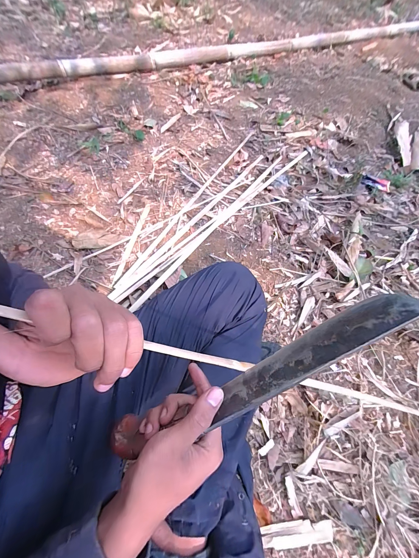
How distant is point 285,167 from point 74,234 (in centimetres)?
77.0

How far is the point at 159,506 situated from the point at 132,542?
0.033 metres

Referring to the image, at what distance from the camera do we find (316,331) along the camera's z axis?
22.4 centimetres

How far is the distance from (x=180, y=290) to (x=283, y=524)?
448 millimetres

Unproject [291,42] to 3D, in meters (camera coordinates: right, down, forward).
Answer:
(0.485, -1.413, 1.384)

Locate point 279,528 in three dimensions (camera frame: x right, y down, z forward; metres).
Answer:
(0.120, 0.432, 0.425)

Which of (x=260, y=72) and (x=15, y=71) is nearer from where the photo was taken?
(x=15, y=71)

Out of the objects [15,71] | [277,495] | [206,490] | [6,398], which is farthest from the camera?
[15,71]

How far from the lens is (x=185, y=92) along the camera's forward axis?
45.53 inches

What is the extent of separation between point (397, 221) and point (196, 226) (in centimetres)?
68.1

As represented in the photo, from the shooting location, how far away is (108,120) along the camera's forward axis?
0.983 meters

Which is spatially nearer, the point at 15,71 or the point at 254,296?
the point at 254,296

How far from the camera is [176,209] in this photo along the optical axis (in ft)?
2.425

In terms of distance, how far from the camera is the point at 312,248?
0.707 meters

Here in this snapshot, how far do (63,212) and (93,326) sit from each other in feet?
2.361

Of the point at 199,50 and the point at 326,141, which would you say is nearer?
the point at 326,141

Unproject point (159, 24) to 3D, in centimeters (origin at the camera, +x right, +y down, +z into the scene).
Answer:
(-34.4, -175.8, 156.8)

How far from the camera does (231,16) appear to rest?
5.391 ft

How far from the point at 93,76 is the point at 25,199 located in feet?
2.935

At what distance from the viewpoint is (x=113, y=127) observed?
3.085 ft

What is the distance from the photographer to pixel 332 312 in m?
0.608

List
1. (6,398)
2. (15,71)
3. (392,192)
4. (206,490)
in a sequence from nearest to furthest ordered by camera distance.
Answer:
1. (6,398)
2. (206,490)
3. (392,192)
4. (15,71)

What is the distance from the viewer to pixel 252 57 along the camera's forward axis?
1.302 m
